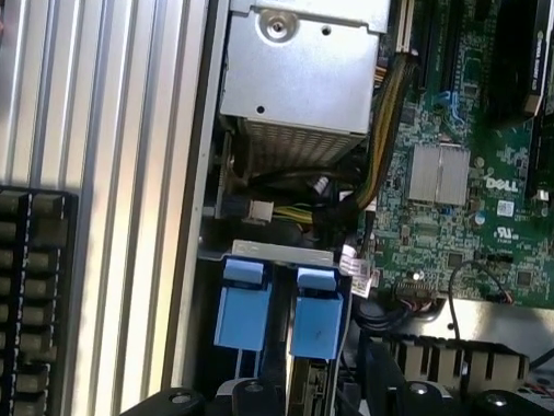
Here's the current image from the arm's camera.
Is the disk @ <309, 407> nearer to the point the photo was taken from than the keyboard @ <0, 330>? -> yes
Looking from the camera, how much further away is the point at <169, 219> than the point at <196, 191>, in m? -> 0.173
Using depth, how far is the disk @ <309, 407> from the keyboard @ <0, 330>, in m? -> 0.242
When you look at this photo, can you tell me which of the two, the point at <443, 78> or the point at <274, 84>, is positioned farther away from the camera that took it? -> point at <443, 78>
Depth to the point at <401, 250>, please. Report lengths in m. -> 0.329
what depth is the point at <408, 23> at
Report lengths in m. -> 0.320
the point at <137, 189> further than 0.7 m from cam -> no
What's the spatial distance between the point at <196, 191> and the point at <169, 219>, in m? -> 0.182
